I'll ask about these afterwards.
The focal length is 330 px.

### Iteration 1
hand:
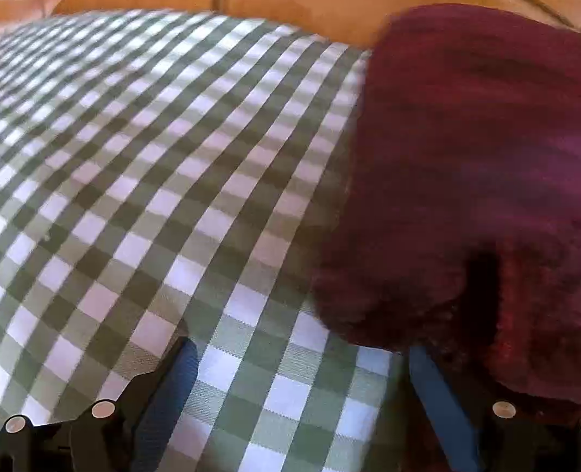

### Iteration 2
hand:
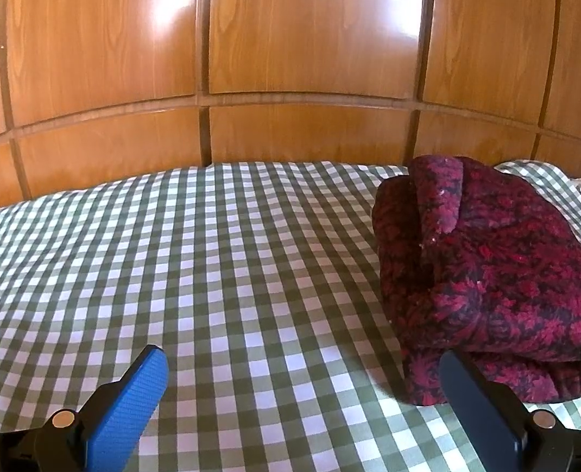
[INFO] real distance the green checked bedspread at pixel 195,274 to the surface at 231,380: 5.3 inches
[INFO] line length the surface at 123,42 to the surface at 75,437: 20.8 inches
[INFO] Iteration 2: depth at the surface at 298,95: 20.2 inches
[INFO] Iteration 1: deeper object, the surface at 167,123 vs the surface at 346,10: the surface at 346,10
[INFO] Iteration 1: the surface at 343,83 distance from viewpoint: 9.0 inches
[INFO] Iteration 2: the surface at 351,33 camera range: 18.3 inches
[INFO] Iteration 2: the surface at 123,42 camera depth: 15.7 inches
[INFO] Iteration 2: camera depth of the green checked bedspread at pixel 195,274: 12.9 inches
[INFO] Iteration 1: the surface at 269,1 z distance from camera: 11.0 inches
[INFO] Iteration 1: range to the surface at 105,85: 7.6 inches
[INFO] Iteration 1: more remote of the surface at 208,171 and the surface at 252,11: the surface at 252,11
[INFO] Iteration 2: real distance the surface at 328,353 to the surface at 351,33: 19.0 inches
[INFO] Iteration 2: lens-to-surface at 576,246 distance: 7.3 inches
